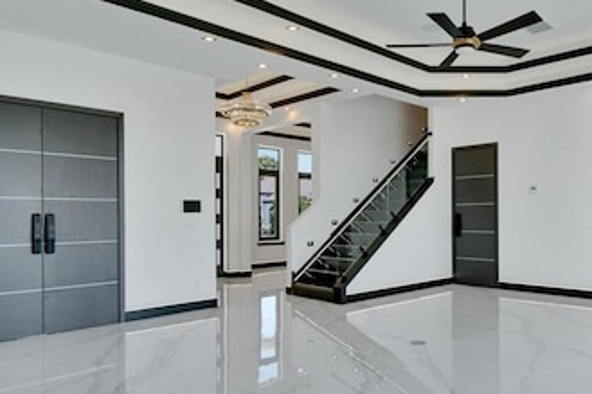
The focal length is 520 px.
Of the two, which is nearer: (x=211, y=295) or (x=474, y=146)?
(x=211, y=295)

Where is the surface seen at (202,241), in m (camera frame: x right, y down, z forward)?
(-1.26, 0.65, 7.69)

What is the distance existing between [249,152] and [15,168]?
20.1 ft

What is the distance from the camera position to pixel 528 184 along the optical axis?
326 inches

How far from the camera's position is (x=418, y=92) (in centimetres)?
865

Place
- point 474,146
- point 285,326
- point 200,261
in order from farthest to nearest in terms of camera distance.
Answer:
point 474,146
point 200,261
point 285,326

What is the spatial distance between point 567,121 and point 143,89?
6290 mm

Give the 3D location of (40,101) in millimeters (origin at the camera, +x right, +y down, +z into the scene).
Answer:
(-2812, -1067, 6533)

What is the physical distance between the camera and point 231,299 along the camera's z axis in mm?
8630

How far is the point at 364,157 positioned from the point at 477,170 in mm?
2442

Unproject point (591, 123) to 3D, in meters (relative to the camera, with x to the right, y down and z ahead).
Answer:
(4.59, -1.16, 7.53)

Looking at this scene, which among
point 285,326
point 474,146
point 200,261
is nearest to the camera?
point 285,326

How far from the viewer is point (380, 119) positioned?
36.0ft

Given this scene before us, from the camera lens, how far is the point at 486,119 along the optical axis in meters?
8.93

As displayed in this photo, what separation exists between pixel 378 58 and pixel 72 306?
5.27 meters

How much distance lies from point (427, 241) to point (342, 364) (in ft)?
16.0

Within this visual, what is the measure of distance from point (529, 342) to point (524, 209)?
3.77 metres

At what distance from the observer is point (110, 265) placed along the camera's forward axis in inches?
273

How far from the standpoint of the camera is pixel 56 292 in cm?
658

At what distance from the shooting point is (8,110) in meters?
6.37

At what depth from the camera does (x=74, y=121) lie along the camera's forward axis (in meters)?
6.78

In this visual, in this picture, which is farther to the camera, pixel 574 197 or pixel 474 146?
pixel 474 146

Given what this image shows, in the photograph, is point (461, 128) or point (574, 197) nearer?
point (574, 197)
